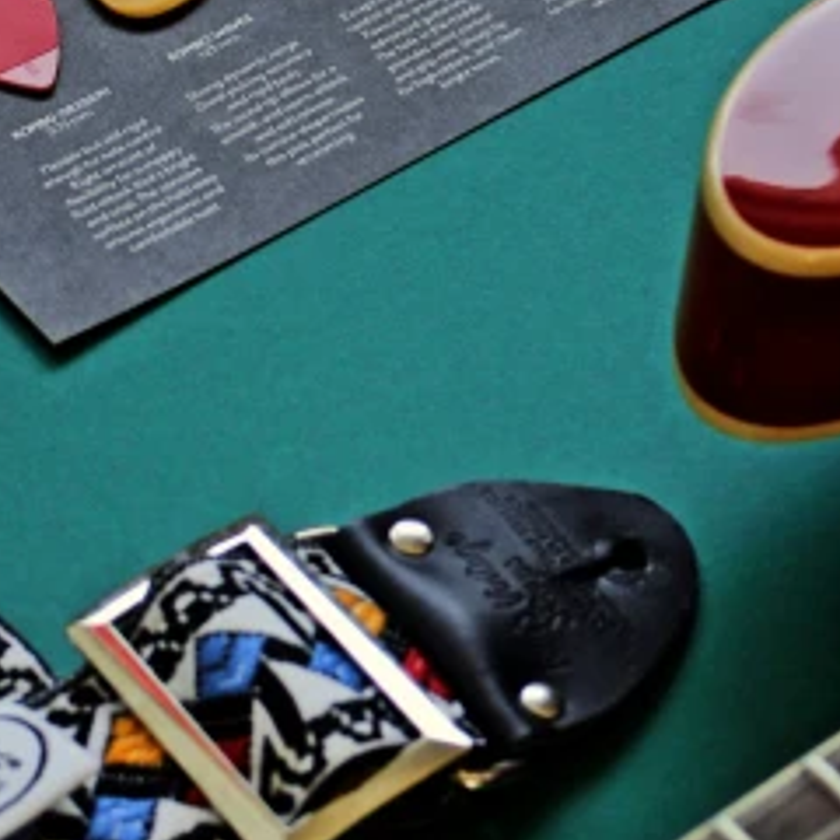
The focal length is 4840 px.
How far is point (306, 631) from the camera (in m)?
0.682
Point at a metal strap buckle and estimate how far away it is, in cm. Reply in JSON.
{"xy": [218, 764], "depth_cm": 67.5}
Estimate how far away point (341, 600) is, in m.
0.694
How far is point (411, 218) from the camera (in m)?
0.771
